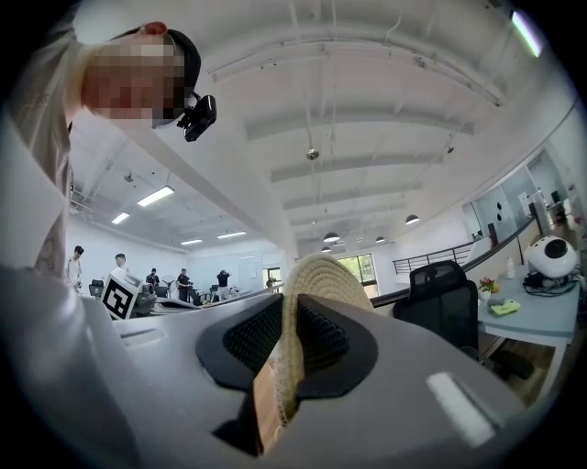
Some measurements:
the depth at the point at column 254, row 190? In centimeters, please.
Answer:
253.0
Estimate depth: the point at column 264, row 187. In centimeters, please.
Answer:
322.7
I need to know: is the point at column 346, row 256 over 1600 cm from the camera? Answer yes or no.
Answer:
no
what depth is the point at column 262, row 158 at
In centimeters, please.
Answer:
297.5
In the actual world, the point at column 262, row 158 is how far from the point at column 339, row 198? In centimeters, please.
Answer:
298.4
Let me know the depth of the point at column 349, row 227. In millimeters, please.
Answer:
6501
